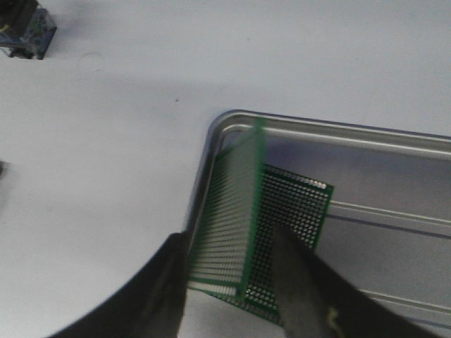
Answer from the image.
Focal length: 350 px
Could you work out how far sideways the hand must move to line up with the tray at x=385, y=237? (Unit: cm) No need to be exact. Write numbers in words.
eight centimetres to the right
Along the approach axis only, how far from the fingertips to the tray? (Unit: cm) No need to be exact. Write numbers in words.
six centimetres
